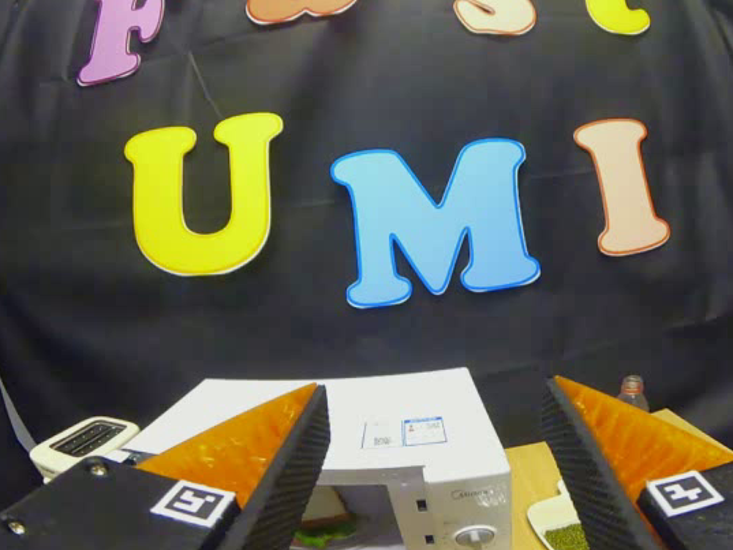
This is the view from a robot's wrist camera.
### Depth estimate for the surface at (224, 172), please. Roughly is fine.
726 mm

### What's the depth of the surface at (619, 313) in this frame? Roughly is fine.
749 mm

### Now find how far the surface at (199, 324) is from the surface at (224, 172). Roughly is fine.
308 mm

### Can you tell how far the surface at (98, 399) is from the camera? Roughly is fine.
759 mm

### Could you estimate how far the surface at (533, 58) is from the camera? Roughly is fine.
716 mm

